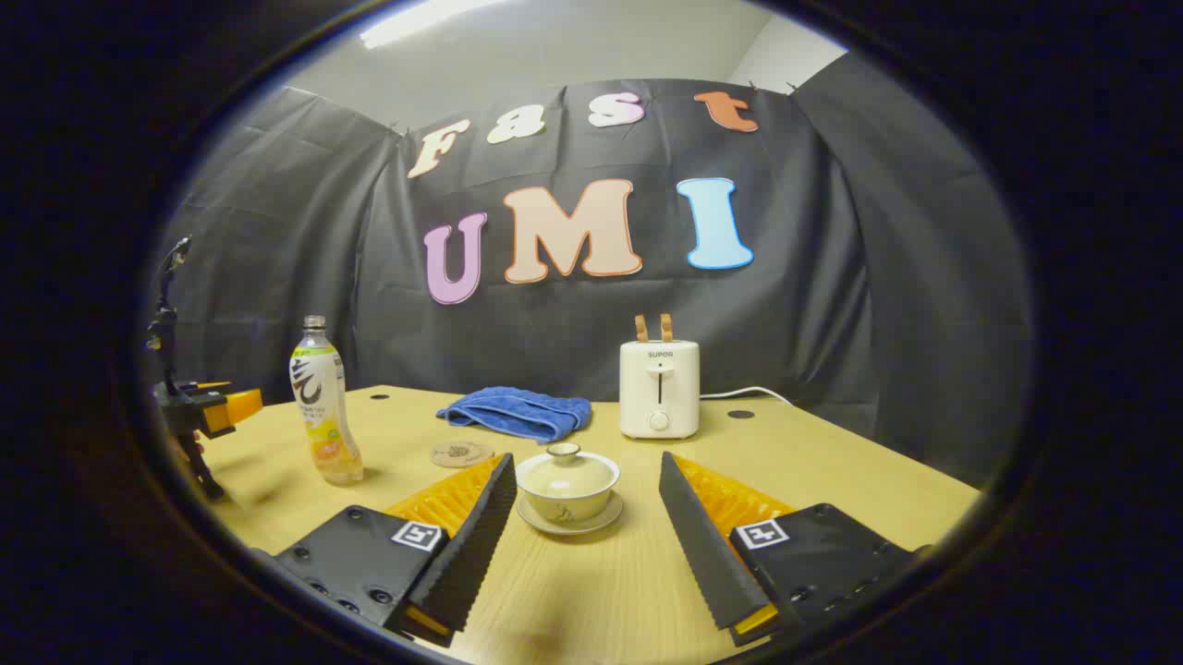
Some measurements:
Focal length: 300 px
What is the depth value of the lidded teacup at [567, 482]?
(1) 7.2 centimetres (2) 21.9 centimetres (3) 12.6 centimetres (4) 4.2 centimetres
2
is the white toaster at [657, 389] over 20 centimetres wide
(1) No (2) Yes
1
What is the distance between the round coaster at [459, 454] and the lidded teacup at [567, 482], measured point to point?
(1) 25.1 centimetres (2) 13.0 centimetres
1
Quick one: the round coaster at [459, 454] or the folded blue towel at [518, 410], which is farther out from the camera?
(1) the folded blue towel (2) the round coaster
1
